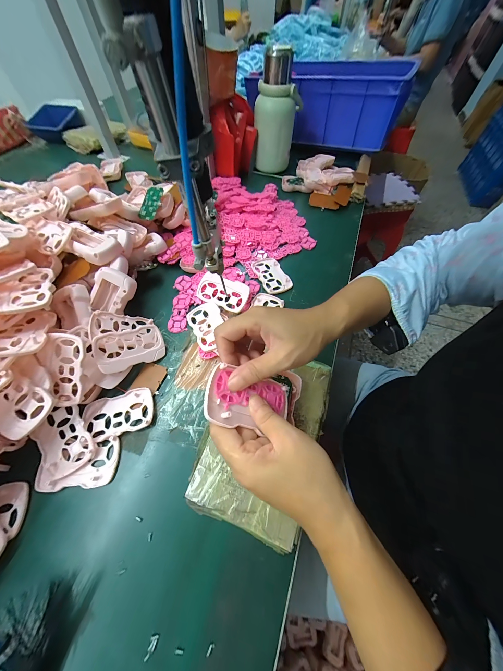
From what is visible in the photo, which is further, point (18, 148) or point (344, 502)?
point (18, 148)

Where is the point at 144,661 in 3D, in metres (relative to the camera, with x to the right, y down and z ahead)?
(-0.092, 0.280, 0.188)

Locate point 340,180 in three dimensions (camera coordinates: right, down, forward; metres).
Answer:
(0.235, -0.410, 0.578)

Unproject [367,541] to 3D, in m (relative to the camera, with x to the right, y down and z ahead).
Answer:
(0.076, 0.136, 0.144)

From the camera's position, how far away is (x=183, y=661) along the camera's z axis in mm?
191

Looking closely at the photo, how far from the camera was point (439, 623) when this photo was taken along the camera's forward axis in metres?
0.147

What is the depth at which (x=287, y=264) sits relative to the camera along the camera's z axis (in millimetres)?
450

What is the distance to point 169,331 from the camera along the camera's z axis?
1.191ft

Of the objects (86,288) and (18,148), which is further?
(18,148)

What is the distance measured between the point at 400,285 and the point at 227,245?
0.326 m

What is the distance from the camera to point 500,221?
0.663ft

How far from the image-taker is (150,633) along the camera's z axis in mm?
198

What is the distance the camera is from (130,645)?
0.193 m

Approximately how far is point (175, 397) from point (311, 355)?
0.205 meters

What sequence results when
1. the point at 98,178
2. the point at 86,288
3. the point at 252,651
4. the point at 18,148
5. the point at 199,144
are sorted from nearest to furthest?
the point at 199,144
the point at 252,651
the point at 86,288
the point at 98,178
the point at 18,148

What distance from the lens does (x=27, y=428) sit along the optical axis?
0.237 m

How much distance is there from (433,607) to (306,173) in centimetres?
75.4

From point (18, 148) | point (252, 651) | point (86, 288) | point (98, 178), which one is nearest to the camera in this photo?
point (252, 651)

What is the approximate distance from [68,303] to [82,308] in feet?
0.093

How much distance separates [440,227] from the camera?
189.1 cm

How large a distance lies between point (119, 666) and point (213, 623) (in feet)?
0.266

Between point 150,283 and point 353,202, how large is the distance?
537 mm

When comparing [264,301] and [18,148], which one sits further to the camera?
[18,148]
